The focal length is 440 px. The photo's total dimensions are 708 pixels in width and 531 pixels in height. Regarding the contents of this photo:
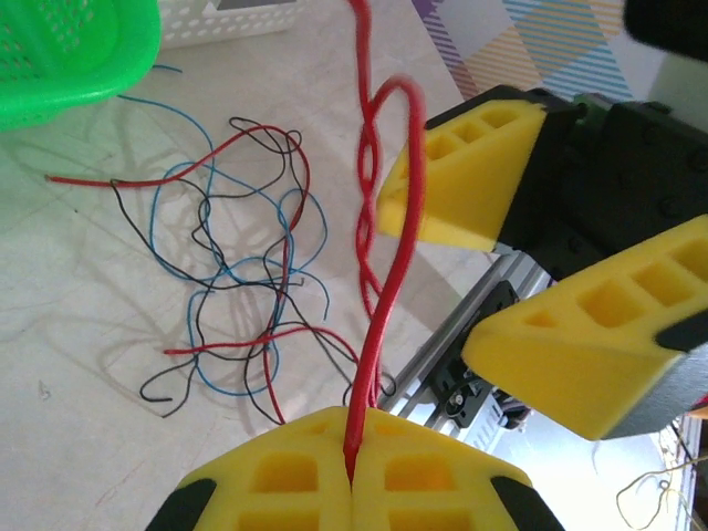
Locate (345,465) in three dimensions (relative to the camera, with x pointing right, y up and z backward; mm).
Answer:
(0, -31, -67)

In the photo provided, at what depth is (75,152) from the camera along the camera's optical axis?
11.36 inches

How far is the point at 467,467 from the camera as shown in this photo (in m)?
0.066

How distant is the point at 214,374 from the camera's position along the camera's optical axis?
1.017 ft

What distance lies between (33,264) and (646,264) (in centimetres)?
30.4

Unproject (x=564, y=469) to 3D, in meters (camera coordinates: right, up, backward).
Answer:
(0.277, -0.258, -0.548)

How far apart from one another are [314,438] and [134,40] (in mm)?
245

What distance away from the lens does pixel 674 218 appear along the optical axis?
125 millimetres

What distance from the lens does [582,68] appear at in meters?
0.579

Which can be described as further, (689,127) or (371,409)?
(689,127)

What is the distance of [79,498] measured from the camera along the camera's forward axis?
247 millimetres

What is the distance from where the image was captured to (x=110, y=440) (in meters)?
0.262

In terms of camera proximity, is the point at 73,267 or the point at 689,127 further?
the point at 73,267

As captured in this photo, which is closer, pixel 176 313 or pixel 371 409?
pixel 371 409

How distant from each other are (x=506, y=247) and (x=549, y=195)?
1.01 inches

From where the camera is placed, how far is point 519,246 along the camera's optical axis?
0.586ft

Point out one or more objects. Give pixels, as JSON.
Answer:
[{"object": "thin red wire", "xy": [376, 299]}]

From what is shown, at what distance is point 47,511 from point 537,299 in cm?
28.1
